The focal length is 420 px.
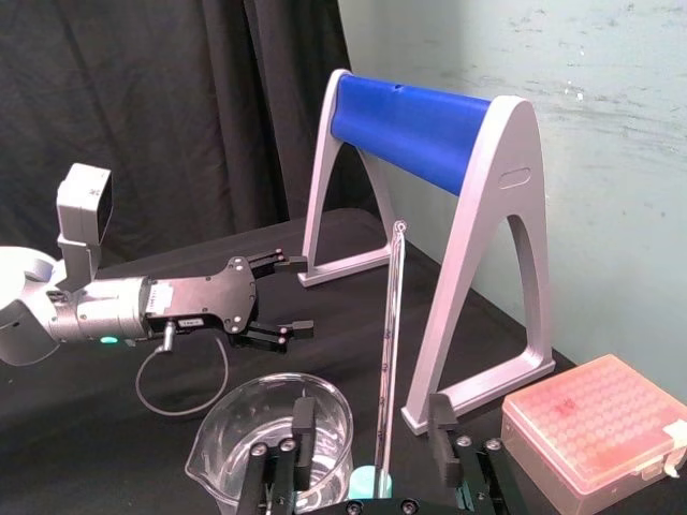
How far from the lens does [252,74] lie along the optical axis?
3.209 ft

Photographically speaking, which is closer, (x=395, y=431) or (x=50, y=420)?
(x=395, y=431)

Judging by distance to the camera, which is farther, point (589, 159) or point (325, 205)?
point (325, 205)

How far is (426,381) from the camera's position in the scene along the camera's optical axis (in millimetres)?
354

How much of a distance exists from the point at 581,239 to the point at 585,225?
2.8 centimetres

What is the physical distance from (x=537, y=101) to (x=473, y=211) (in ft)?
1.749

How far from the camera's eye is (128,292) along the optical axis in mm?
370

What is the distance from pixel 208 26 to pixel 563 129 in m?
0.766

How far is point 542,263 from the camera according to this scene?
1.157 ft

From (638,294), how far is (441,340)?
47.3cm

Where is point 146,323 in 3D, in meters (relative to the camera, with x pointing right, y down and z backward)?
(-0.180, 0.053, -0.376)

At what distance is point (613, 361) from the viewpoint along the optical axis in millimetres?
362

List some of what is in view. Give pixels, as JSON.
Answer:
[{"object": "thermometer", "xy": [389, 355]}]

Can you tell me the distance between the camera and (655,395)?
32.7 centimetres

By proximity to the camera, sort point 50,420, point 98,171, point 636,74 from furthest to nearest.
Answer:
point 636,74 > point 50,420 > point 98,171

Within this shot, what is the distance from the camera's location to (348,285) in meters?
0.599

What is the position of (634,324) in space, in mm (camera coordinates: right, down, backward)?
(449, 94, -654)

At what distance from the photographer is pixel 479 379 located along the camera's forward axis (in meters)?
0.407
